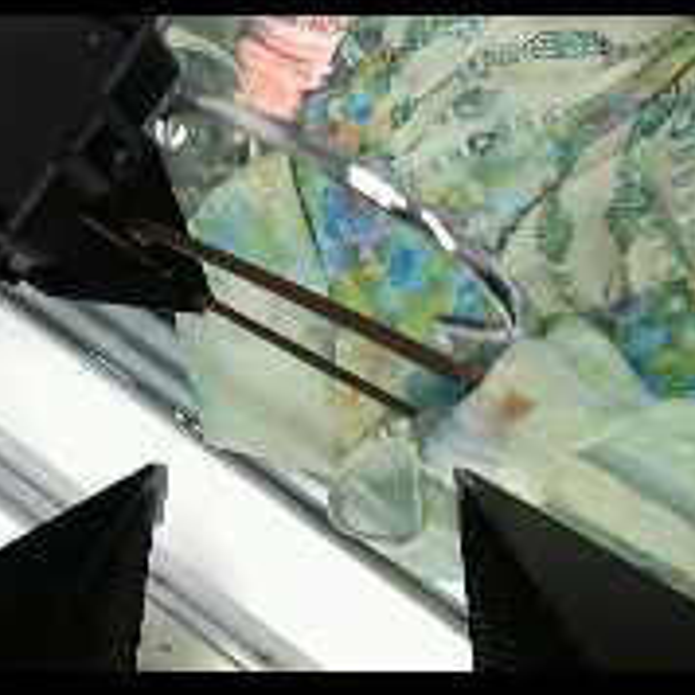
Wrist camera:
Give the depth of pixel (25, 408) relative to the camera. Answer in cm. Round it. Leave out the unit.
53
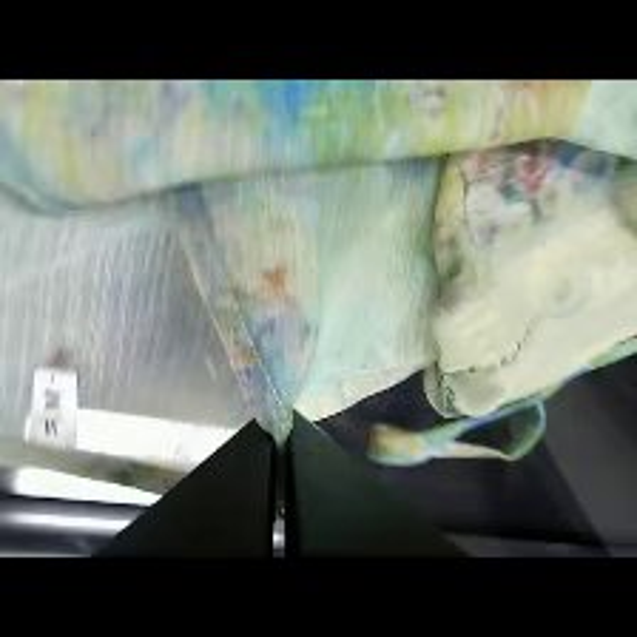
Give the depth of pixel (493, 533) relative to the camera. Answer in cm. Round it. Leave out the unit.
26
